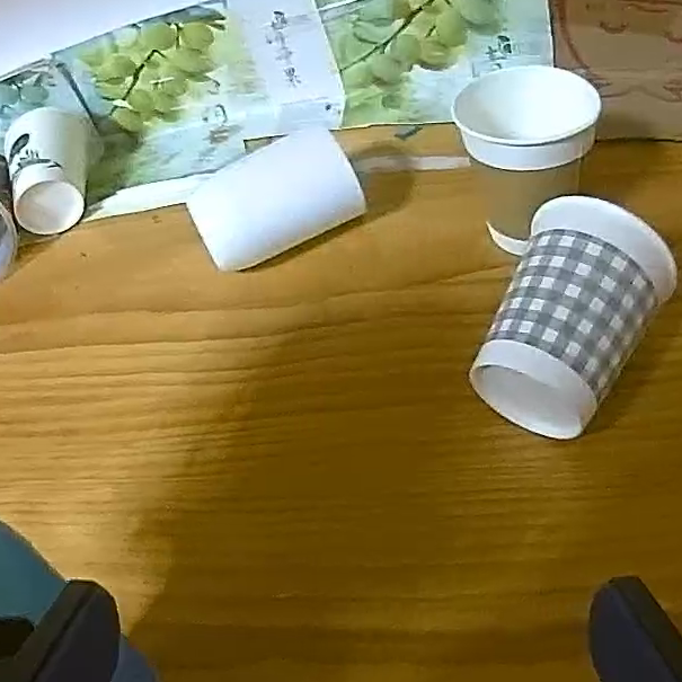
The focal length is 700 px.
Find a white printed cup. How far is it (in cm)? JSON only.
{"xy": [49, 168], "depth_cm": 43.9}
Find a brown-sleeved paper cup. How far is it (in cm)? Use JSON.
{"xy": [522, 145], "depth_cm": 29.0}
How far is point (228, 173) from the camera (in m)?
0.372
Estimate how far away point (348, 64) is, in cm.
46.0
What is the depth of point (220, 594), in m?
0.286
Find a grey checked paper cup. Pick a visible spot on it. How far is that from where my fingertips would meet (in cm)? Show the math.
Where the fingertips would meet: at (362, 592), depth ~ 12.9 cm
Grey checked paper cup: at (578, 320), depth ~ 25.6 cm
Forward = object depth - fingertip depth = 25.6 - 12.9 = 12.7 cm
Right of the fingertips ~ 8.4 cm
Down from the fingertips ~ -6.7 cm
Straight-line distance = sqrt(forward**2 + right**2 + down**2) = sqrt(12.7**2 + 8.4**2 + (-6.7)**2) = 16.6 cm
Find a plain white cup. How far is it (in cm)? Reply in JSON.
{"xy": [280, 213], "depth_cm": 36.6}
